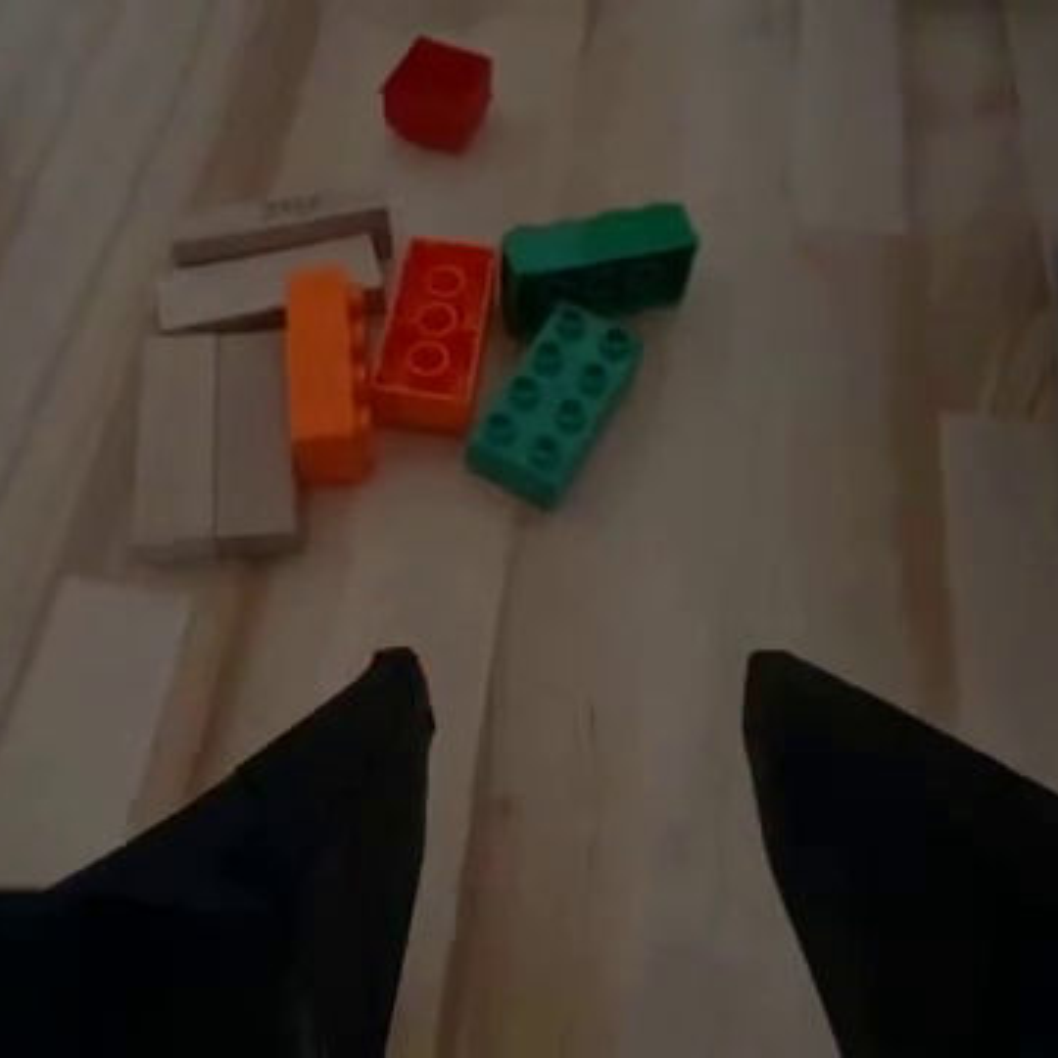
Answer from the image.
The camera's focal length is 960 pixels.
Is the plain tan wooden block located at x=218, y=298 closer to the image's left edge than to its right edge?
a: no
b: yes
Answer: b: yes
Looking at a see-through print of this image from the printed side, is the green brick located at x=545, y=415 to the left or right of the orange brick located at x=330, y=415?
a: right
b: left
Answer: a: right
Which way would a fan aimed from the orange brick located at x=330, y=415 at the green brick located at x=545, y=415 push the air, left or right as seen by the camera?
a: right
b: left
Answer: a: right
